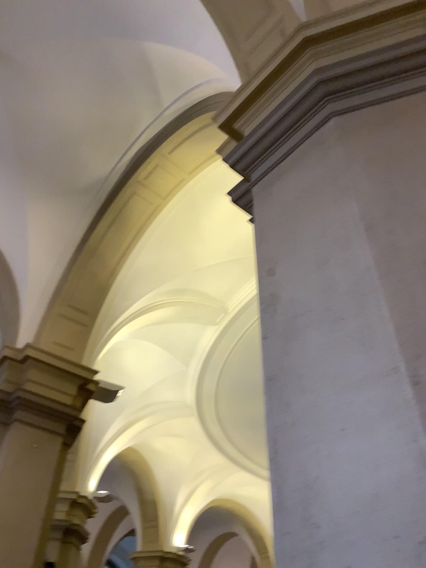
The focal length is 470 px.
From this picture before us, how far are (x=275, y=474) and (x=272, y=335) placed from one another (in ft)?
1.78

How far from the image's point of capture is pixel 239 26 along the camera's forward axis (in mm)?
3422

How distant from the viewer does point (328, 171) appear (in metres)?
2.12

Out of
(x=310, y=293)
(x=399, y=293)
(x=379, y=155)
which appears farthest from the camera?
(x=379, y=155)

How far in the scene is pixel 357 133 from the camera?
2158 mm

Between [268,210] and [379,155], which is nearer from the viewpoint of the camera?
[379,155]

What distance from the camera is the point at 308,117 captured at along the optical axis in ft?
7.97

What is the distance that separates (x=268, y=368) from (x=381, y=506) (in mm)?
682

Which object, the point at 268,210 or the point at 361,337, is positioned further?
the point at 268,210

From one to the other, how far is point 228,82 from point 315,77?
1.63 meters

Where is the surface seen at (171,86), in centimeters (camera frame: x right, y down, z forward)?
(-43, -196, 473)

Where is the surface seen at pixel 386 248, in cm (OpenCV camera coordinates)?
(60, -12, 166)

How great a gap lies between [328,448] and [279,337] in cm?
52

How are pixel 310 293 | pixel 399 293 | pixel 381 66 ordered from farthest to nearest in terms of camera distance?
pixel 381 66
pixel 310 293
pixel 399 293

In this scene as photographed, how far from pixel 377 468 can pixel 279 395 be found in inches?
19.3

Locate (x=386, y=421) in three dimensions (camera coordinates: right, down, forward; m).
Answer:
(0.48, 0.39, 1.32)

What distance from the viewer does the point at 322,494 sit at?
4.51 feet

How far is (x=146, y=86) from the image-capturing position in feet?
16.0

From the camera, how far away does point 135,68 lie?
15.2 feet

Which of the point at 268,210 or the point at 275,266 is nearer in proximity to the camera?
the point at 275,266

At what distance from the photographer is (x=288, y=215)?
7.25 feet

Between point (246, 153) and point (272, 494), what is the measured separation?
1.86 m

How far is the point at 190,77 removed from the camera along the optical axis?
439cm
